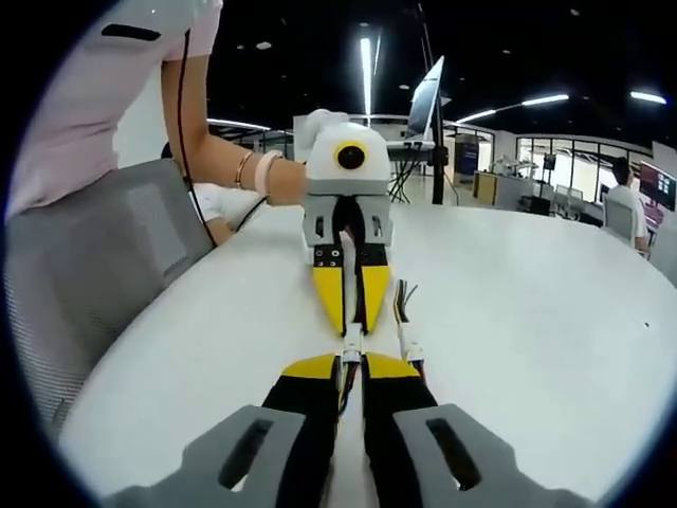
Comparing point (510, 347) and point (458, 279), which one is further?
point (458, 279)

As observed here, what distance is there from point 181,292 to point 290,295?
12.9 cm

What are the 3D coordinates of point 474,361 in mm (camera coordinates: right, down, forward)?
(82, 64, 114)

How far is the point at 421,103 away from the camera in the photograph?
1.673 ft

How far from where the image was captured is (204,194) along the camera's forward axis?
0.626m

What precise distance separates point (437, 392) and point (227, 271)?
238 millimetres

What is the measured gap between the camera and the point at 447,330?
0.470 ft

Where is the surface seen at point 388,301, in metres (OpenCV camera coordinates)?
(0.036, 0.034, 0.181)

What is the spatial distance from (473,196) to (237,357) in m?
5.522

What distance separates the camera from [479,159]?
4597 mm

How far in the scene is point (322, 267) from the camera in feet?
0.514

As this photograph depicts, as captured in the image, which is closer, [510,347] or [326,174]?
[510,347]

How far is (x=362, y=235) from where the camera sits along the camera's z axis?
0.608 ft

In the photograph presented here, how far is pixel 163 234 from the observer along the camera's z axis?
0.712ft

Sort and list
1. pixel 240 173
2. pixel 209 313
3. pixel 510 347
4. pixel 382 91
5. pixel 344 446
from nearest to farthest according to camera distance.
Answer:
pixel 344 446, pixel 510 347, pixel 209 313, pixel 240 173, pixel 382 91

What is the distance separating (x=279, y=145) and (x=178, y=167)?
18.758ft

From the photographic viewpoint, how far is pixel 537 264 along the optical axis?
0.737ft
